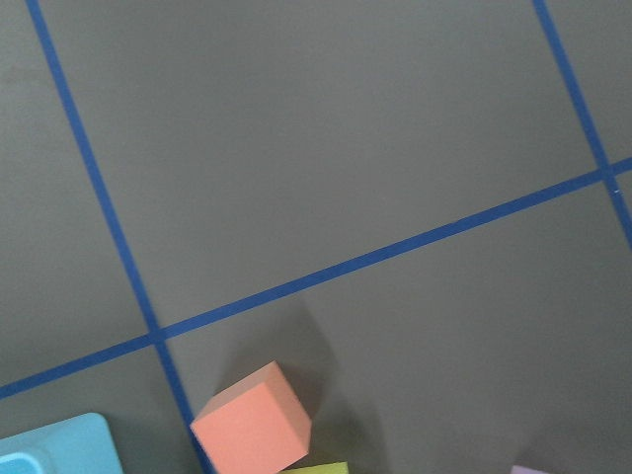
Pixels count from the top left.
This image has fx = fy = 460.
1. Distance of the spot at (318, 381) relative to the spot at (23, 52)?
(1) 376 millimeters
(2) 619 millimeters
(1)
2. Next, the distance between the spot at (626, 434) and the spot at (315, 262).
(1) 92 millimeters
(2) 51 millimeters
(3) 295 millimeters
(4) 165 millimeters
(3)
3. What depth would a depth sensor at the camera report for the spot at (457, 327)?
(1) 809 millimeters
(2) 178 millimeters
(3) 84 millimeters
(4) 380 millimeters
(4)
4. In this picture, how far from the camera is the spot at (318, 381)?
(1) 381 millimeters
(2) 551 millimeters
(1)
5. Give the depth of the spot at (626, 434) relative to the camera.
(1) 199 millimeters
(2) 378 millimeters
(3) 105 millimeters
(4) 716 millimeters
(2)
